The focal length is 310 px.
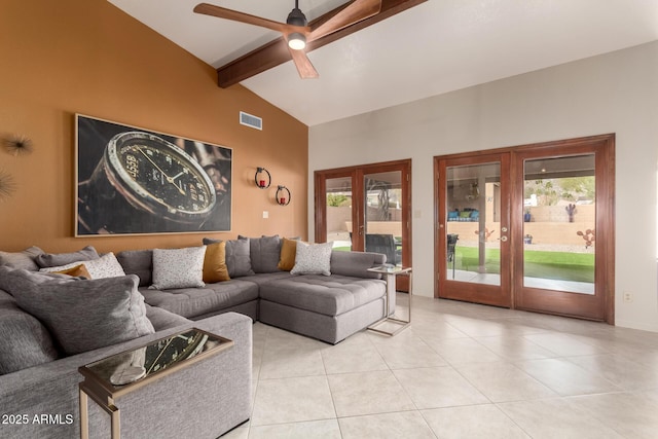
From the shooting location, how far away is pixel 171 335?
1.28 m

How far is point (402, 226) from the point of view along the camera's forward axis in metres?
4.78

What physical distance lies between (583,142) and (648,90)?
67 cm

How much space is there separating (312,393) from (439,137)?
369 centimetres

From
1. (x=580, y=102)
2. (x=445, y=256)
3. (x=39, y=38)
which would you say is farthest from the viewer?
(x=445, y=256)

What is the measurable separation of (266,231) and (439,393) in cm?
354

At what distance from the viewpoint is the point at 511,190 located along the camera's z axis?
12.8ft

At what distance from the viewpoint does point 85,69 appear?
306 centimetres

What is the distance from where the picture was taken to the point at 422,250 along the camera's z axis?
14.9ft

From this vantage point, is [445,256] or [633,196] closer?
[633,196]

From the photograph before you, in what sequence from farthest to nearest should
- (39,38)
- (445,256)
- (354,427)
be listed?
(445,256)
(39,38)
(354,427)

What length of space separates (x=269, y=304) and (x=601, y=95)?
4225 millimetres

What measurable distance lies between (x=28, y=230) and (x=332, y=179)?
4040 millimetres

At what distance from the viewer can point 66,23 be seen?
292 cm

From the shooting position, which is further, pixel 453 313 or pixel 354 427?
pixel 453 313

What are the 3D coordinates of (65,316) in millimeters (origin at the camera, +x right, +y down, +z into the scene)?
(-1016, 372, 1188)

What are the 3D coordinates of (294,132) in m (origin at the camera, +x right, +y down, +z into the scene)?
(-0.62, -1.56, 5.51)

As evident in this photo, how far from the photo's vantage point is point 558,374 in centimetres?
226

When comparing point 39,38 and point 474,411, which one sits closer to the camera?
point 474,411

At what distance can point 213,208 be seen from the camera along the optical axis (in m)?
4.14

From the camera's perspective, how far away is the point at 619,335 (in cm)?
301

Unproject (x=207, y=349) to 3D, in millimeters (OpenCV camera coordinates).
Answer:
(-444, 473, 1124)

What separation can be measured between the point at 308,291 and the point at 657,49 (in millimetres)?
4200
